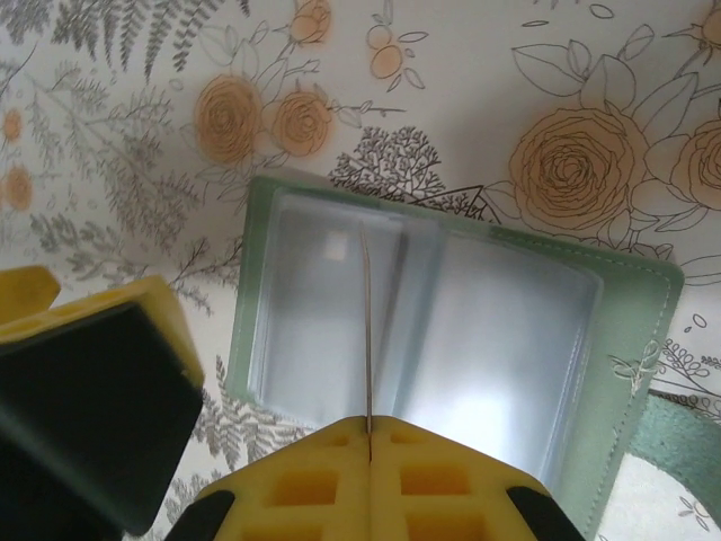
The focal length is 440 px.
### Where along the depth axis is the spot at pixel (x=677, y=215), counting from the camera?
13.0 cm

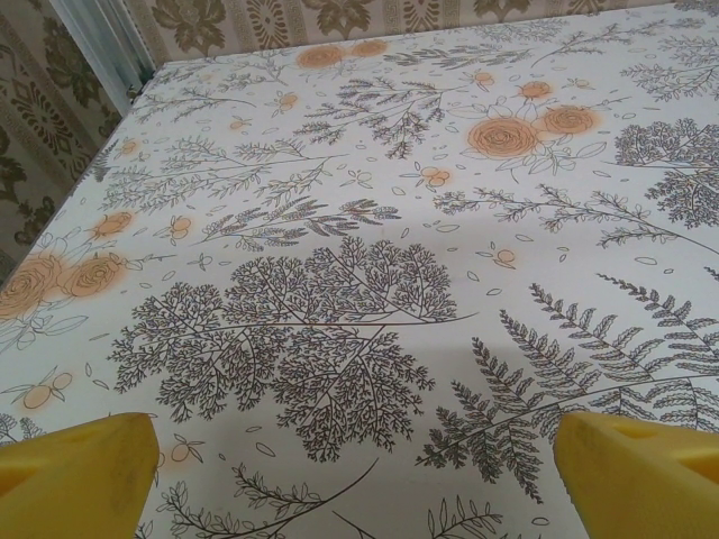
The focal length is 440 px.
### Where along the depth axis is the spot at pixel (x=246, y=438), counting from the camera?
16.4 cm

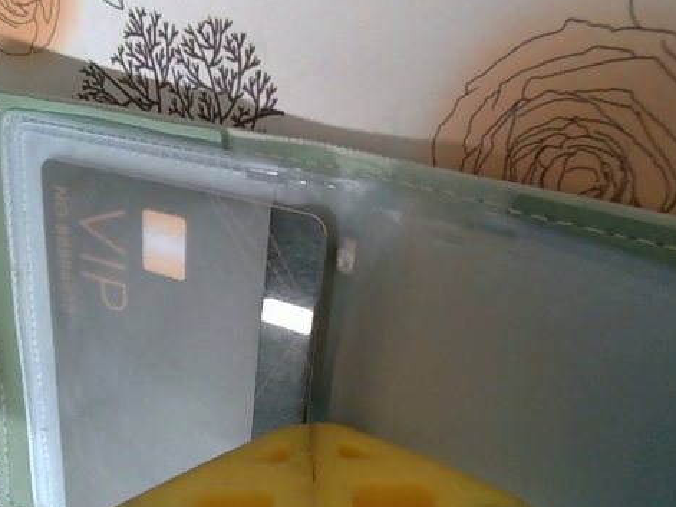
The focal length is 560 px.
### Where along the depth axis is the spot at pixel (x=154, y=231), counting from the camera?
9.5 cm

